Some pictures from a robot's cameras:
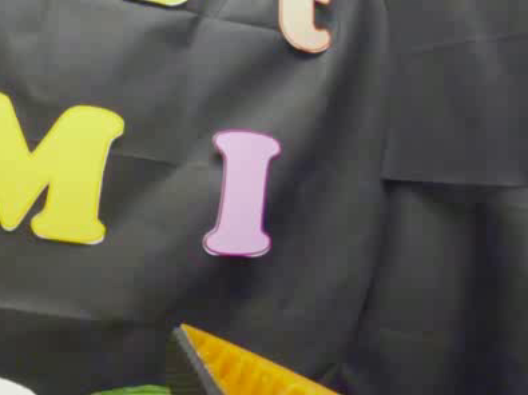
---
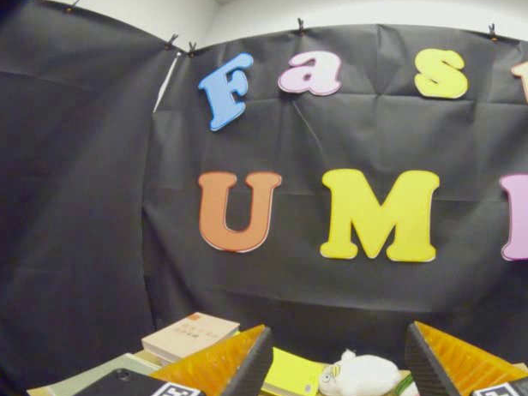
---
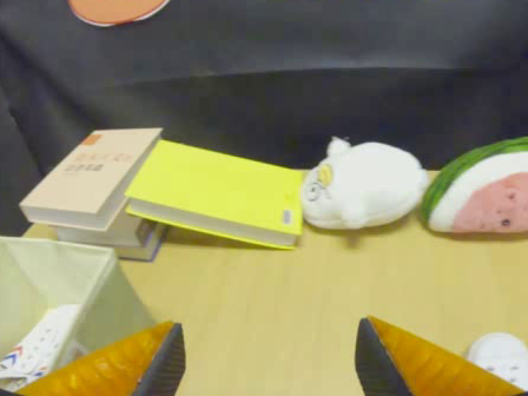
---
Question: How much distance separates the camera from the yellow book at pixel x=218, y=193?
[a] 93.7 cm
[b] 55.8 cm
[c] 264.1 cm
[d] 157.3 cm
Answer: b

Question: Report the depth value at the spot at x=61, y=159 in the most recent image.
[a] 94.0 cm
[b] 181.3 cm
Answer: a

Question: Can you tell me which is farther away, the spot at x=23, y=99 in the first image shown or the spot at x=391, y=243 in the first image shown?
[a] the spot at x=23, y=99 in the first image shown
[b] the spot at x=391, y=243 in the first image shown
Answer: b

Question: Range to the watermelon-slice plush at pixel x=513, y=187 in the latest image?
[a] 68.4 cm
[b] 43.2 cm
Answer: b

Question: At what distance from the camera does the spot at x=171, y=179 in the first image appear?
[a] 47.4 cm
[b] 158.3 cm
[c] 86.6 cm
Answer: c

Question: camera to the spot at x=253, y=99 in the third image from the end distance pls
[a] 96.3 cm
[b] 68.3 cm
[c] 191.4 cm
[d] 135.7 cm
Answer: a

